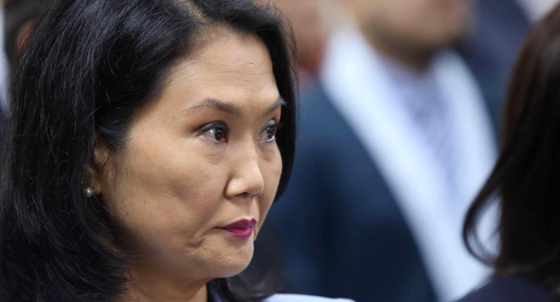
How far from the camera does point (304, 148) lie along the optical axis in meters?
7.58

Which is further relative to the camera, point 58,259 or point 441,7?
point 441,7

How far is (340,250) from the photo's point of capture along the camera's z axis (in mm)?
7442

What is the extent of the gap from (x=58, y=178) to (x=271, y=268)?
1.10 meters

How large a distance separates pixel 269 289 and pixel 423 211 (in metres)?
3.64

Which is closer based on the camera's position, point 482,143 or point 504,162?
point 504,162

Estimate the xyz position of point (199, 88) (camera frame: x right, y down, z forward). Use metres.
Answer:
(-0.14, -0.11, 3.35)

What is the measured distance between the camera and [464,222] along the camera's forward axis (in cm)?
486

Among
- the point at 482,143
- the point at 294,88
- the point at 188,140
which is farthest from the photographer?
the point at 482,143

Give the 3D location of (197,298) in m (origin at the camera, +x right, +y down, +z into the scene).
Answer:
(-0.16, 0.29, 3.81)

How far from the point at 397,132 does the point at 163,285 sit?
4.74m

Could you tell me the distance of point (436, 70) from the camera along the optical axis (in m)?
9.05

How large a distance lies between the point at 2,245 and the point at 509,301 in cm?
143

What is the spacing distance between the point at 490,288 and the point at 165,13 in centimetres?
154

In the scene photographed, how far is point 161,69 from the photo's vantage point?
3.34 meters

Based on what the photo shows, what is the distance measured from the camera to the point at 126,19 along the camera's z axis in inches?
134

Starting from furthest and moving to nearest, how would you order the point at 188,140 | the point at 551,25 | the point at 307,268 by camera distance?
the point at 307,268 > the point at 551,25 > the point at 188,140

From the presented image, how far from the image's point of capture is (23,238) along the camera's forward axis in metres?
3.52

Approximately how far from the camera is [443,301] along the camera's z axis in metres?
7.85

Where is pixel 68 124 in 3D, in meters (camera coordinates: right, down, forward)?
(-0.37, -0.05, 3.36)

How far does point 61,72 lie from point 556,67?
1.58 meters

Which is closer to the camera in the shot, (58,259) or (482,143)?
(58,259)

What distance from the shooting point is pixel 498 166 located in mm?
4834
